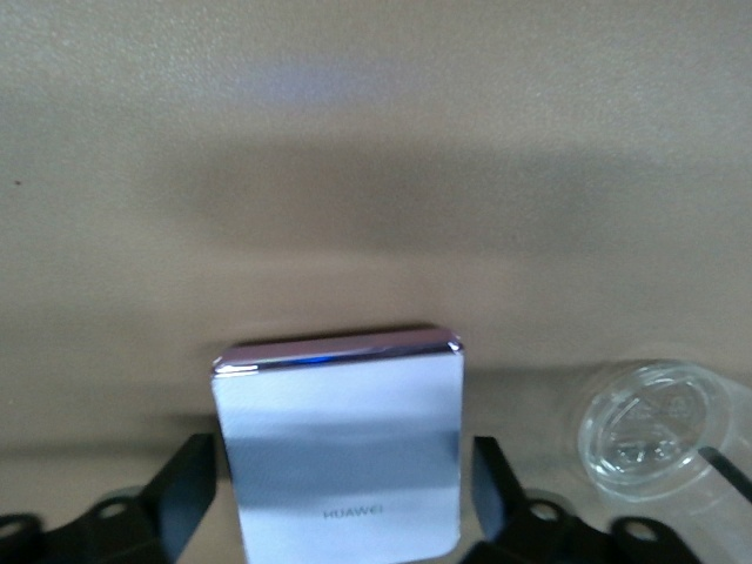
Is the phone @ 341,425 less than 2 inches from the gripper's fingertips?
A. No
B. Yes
B
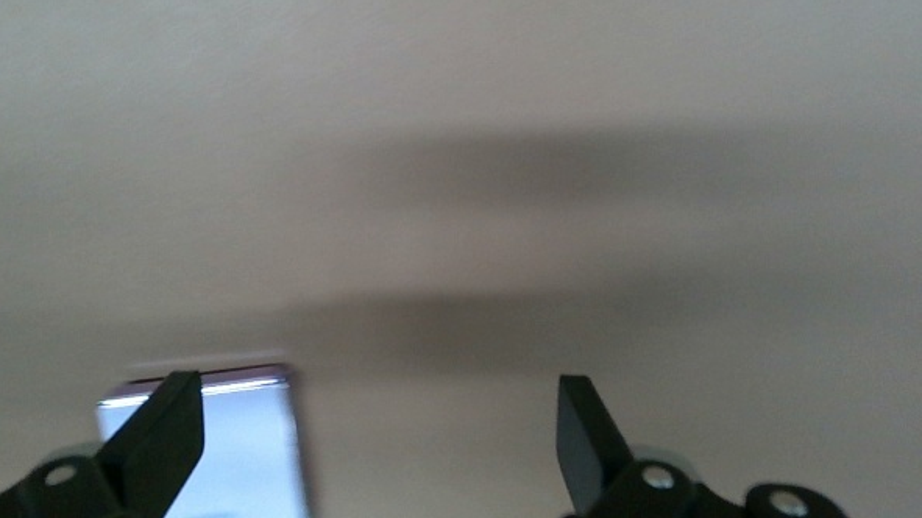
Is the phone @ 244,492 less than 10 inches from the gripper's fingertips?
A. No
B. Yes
B
